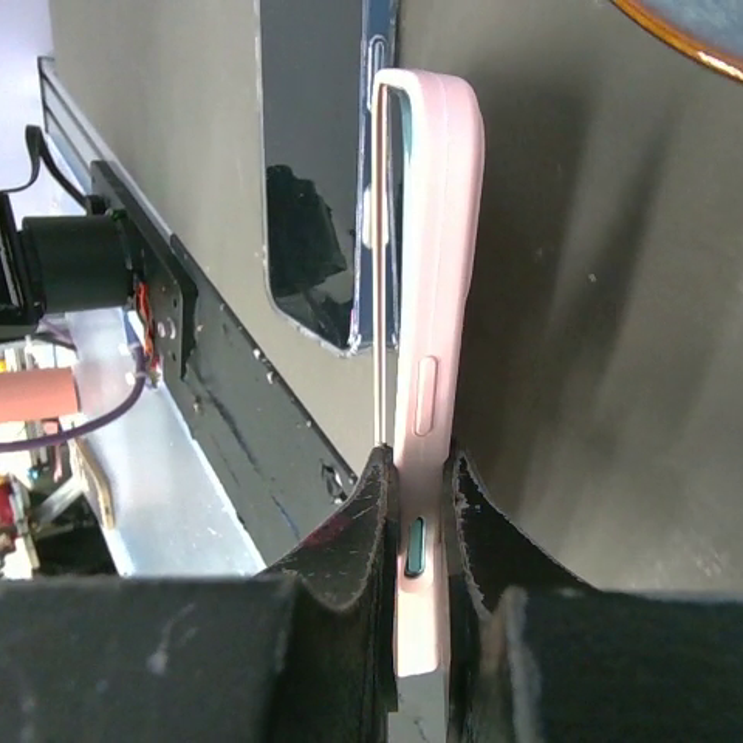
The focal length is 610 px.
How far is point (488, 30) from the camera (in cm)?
15.1
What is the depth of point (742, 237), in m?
0.114
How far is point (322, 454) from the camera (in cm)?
26.7
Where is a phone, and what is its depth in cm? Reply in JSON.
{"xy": [440, 123], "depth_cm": 9.9}
